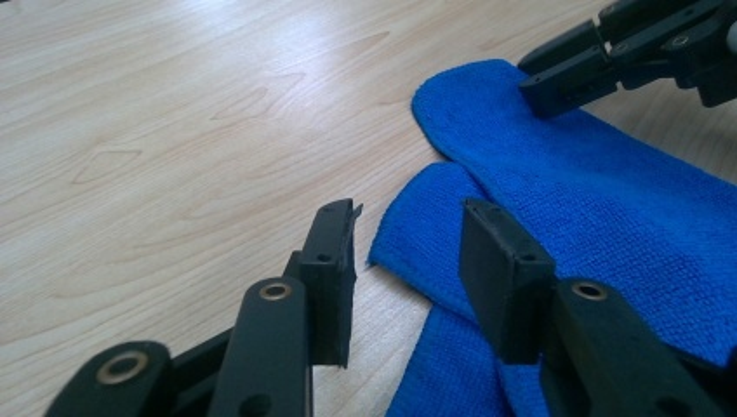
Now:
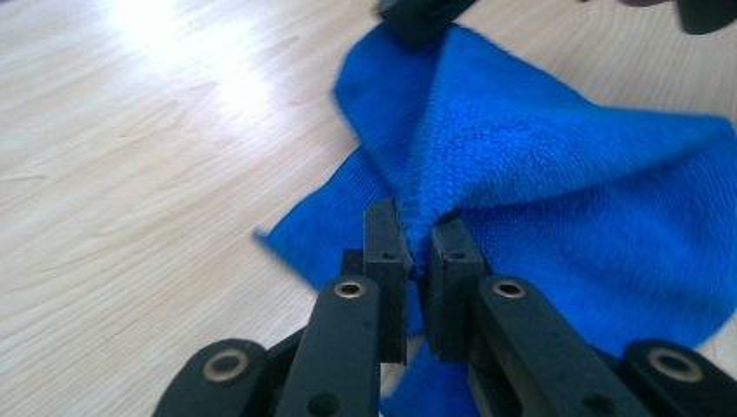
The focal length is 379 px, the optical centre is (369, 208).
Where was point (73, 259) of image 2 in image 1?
[164, 239]
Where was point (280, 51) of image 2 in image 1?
[370, 46]
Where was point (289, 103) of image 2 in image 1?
[378, 102]
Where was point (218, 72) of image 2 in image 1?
[307, 62]
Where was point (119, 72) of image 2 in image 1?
[212, 52]
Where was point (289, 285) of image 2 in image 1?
[372, 297]
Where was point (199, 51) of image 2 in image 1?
[289, 38]
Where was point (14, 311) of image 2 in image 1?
[111, 284]
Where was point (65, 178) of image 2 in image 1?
[159, 155]
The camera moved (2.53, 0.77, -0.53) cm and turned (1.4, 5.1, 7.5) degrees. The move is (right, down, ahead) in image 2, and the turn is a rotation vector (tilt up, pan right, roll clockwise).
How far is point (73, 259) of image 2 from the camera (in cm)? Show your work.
In image 1: (164, 239)
Lens distortion: small
Without the rotation = (164, 239) rotated by (-1.4, -5.1, -7.5) degrees = (124, 281)
Shift in x = 124 - 73 = 51 px
Pixels from centre = 124 - 369 = -245 px
Depth = (focal length * move right - pixels from centre * move ahead) / shift = (379 * 2.53 - (-245) * (-0.53)) / 51 = (958.87 - 129.85) / 51 = 829.02 / 51 = 16.3 cm
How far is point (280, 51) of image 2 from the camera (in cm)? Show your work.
In image 1: (370, 46)
Lens distortion: small
Without the rotation = (370, 46) rotated by (-1.4, -5.1, -7.5) degrees = (316, 59)
Shift in x = 316 - 280 = 36 px
Pixels from centre = 316 - 369 = -53 px
Depth = (focal length * move right - pixels from centre * move ahead) / shift = (379 * 2.53 - (-53) * (-0.53)) / 36 = (958.87 - 28.09) / 36 = 930.78 / 36 = 25.9 cm
